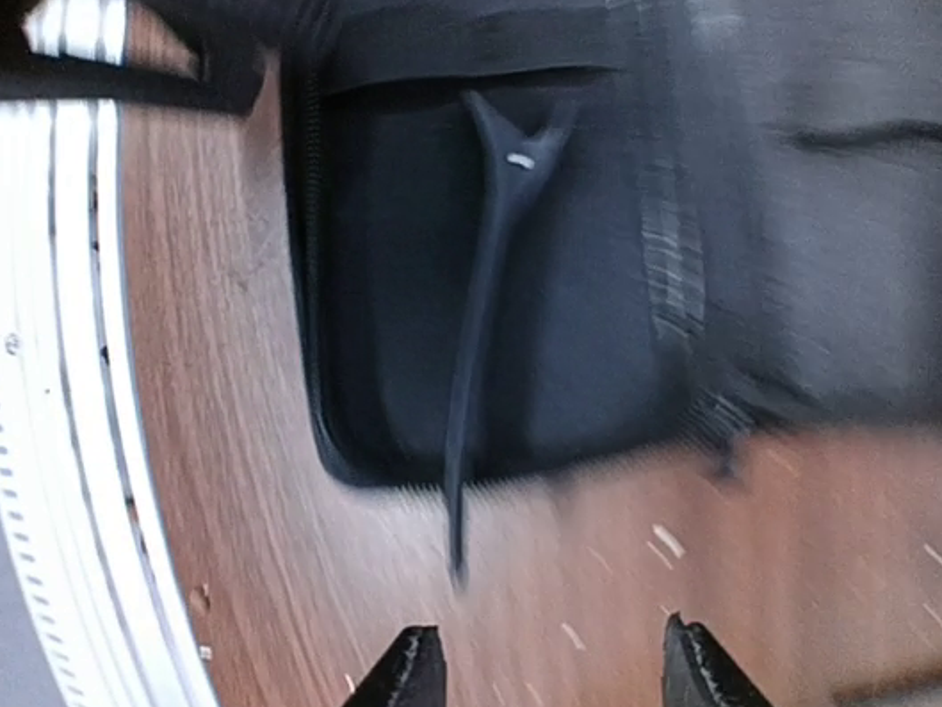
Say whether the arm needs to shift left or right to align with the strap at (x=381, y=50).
left
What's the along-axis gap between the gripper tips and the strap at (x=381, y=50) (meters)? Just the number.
0.084
